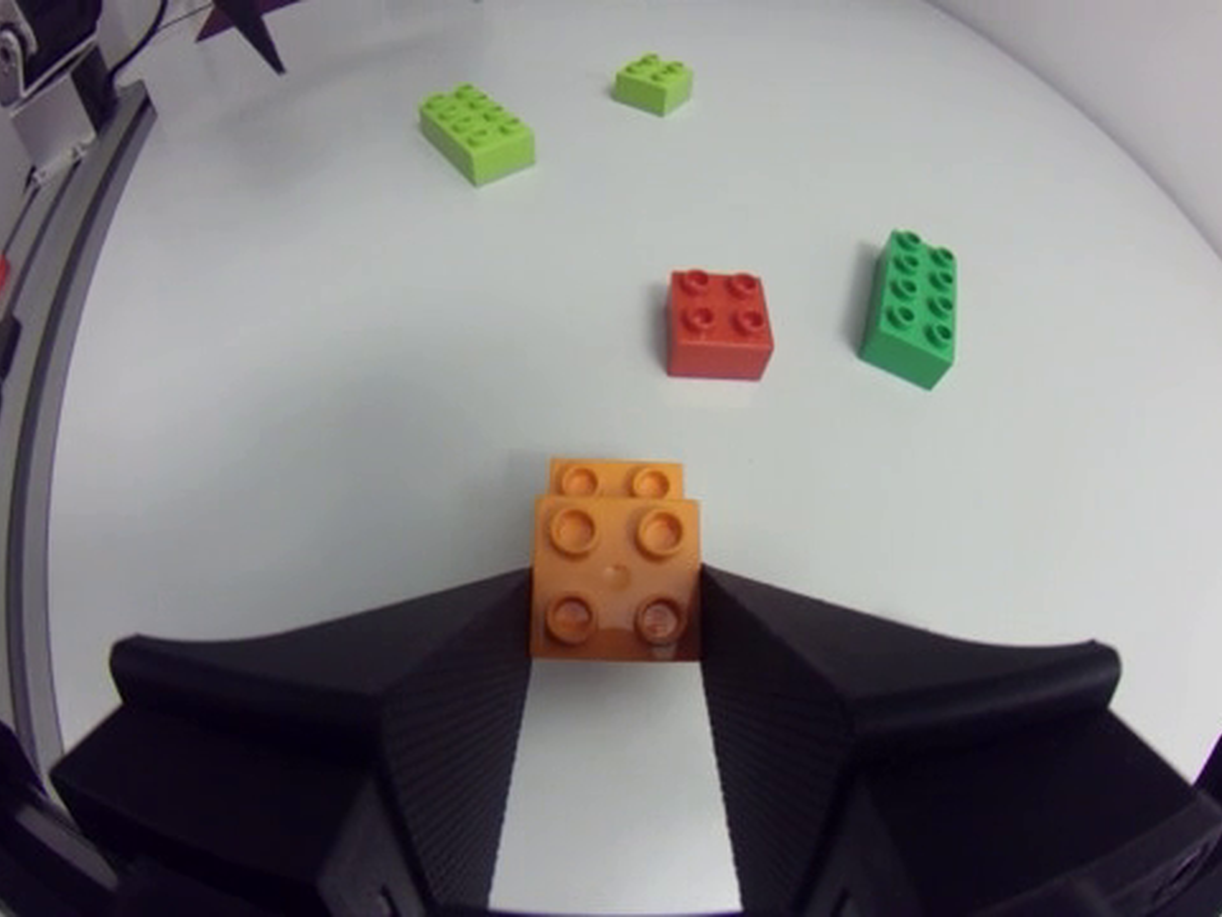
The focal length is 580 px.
In the real world, how wide is the orange bricks in cm?
3.2 cm

Compare the smaller lime brick with the orange bricks: which one is closer to the camera?
The orange bricks

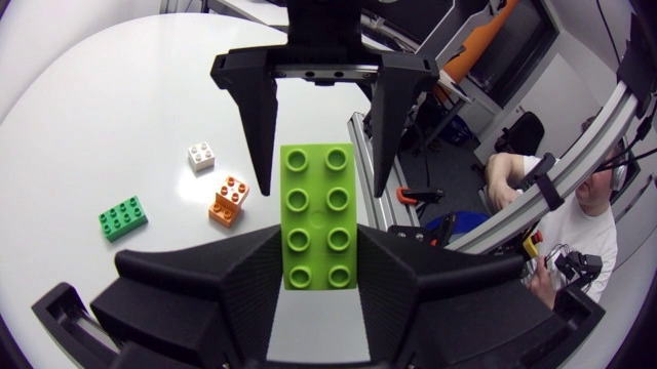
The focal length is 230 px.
In the real world, how wide is the long lime brick located at (318, 217) in cm?
3.1 cm

Compare the dark green brick located at (122, 217) with the long lime brick located at (318, 217): which one is closer to the camera?
The long lime brick

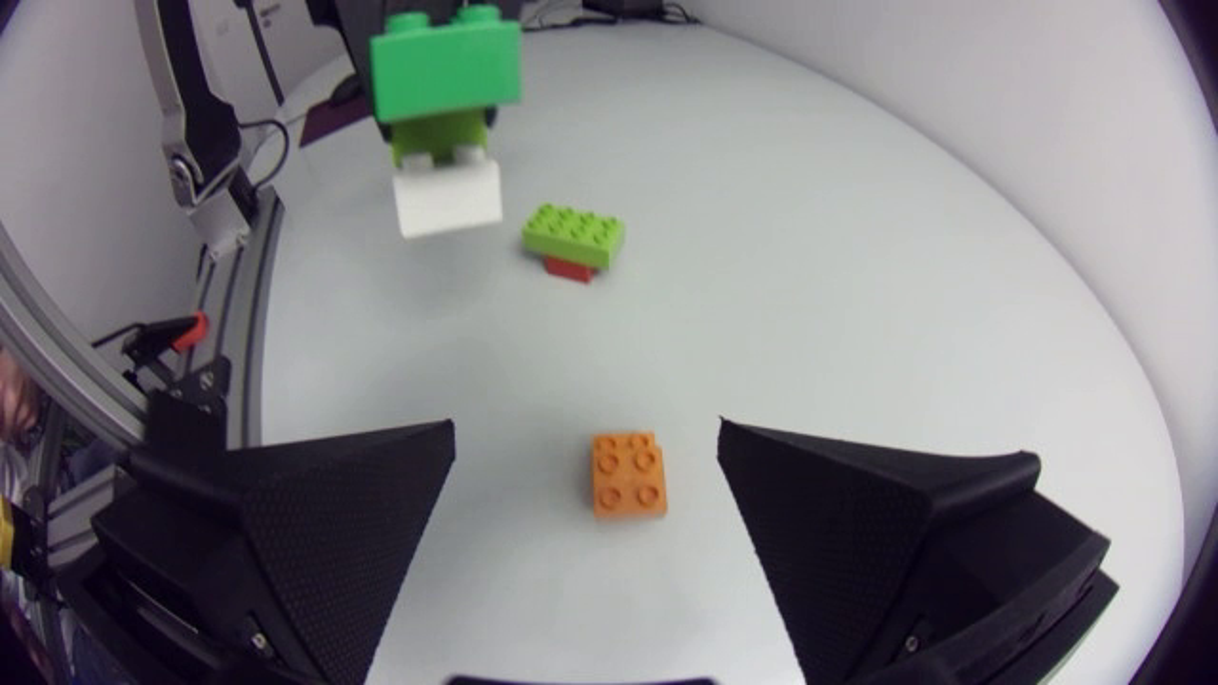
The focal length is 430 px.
In the real world, how wide is the orange brick located at (628, 474) in cm?
3.1 cm

Compare the orange brick located at (628, 474) with the lime brick located at (575, 227): which one is closer to the camera?
The orange brick

